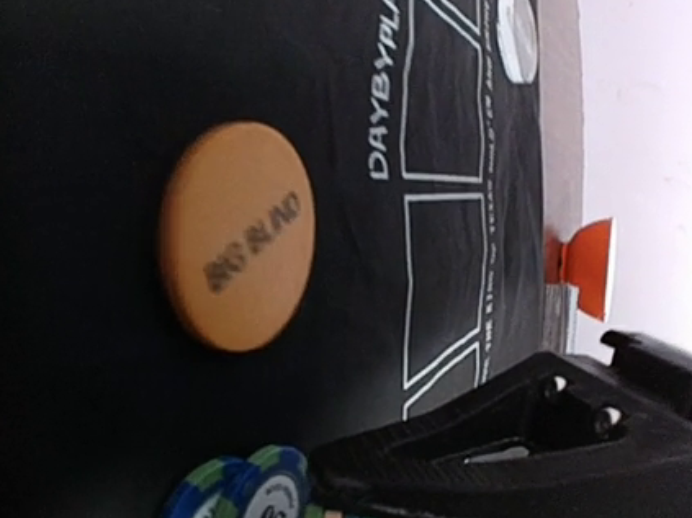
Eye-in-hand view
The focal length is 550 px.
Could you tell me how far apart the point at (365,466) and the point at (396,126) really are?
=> 11.9 centimetres
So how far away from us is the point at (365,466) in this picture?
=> 9.7 centimetres
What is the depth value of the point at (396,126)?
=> 18.1 centimetres
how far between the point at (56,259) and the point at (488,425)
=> 10.2 centimetres
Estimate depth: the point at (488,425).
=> 12.7 centimetres
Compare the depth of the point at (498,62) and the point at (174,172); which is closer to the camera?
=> The point at (174,172)
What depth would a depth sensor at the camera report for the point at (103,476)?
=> 8.4 centimetres
